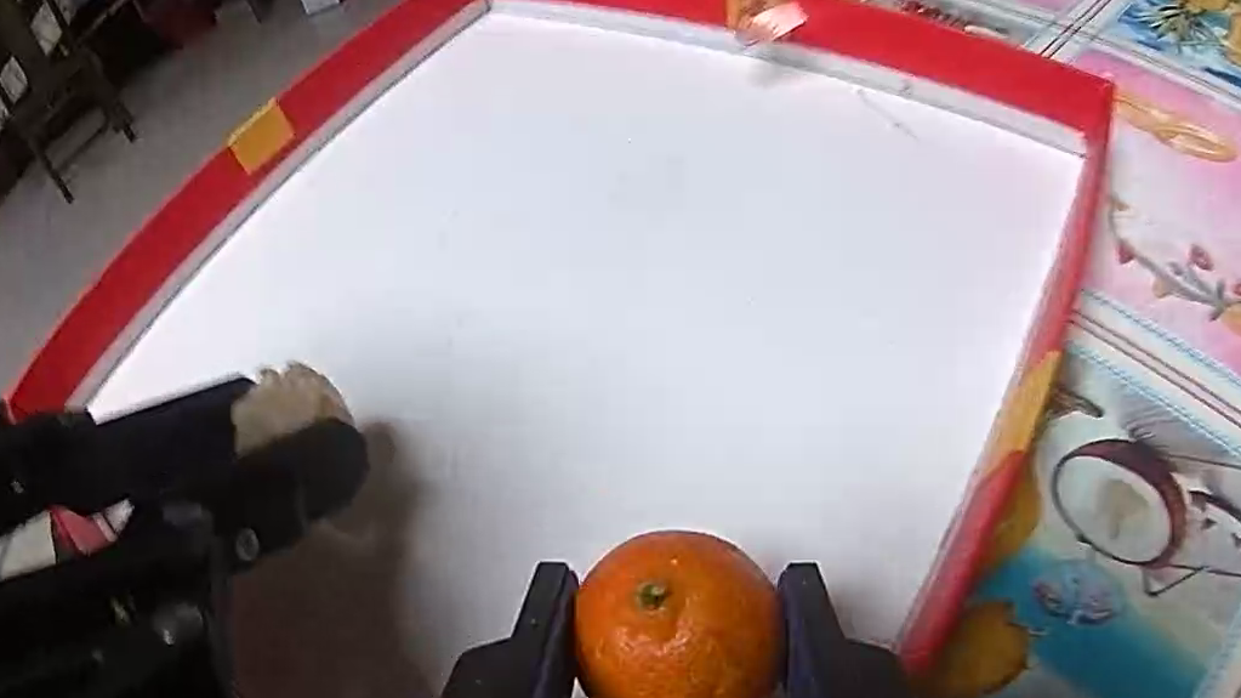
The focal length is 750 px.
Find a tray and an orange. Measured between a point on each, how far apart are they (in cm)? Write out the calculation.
Tray: at (614, 268), depth: about 19.3 cm
Orange: at (675, 630), depth: about 9.8 cm
Difference across the image: about 6.6 cm
Depth difference = 19.3 - 9.8 = 9.5 cm
Straight-line distance = sqrt(difference across the image^2 + depth difference^2) = sqrt(6.6^2 + 9.5^2) = 11.6 cm
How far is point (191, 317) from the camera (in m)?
0.213
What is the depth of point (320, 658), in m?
0.141
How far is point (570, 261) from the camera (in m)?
0.197
